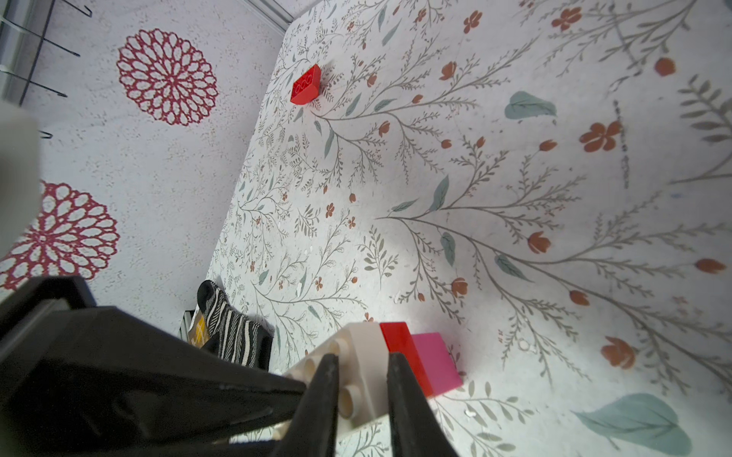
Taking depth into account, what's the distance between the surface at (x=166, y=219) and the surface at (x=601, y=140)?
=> As the crow flies, the surface at (x=166, y=219) to the surface at (x=601, y=140) is 75.1 cm.
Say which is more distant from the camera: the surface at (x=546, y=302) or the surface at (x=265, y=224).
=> Depth comparison of the surface at (x=546, y=302) and the surface at (x=265, y=224): the farther is the surface at (x=265, y=224).
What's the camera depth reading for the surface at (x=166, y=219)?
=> Seen from the camera, the surface at (x=166, y=219) lies at a depth of 60.0 cm.
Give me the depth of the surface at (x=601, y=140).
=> Along the camera's viewing axis, the surface at (x=601, y=140) is 13.7 cm out.
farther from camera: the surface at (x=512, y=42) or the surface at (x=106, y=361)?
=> When the surface at (x=512, y=42) and the surface at (x=106, y=361) are compared by camera distance, the farther is the surface at (x=512, y=42).
